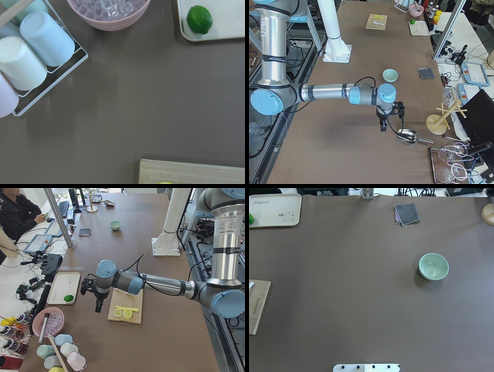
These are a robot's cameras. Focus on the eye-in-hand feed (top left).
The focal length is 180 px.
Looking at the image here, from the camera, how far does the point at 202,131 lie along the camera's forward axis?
399 mm

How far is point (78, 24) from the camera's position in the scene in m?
0.47

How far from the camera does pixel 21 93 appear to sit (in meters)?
0.43

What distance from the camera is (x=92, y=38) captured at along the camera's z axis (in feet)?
1.50

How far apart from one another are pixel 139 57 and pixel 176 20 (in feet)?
0.45

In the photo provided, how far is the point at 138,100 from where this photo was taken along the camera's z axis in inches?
16.57

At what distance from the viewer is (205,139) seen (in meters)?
0.40

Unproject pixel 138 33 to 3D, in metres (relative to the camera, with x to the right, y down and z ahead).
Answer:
(0.040, -0.150, 0.454)

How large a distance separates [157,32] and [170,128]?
0.789 feet

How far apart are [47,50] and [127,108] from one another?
0.21m

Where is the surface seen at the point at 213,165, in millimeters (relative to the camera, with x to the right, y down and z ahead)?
(190, 151, 371)

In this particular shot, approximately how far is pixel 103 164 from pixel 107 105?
13.3cm

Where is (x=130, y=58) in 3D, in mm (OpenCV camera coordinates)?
(19, -87, 443)

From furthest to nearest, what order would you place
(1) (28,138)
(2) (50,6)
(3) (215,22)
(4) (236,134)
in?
1. (3) (215,22)
2. (1) (28,138)
3. (4) (236,134)
4. (2) (50,6)

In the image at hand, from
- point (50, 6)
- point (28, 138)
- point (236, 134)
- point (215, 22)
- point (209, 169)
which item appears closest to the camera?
point (50, 6)

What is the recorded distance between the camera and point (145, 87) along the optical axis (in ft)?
1.40

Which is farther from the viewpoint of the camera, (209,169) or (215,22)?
(215,22)

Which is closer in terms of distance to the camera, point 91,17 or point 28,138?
point 91,17

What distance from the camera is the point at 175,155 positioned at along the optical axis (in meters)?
0.39

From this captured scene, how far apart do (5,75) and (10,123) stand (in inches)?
6.79

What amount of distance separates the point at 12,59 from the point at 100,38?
22.5 centimetres

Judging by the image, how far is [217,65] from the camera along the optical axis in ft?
1.40
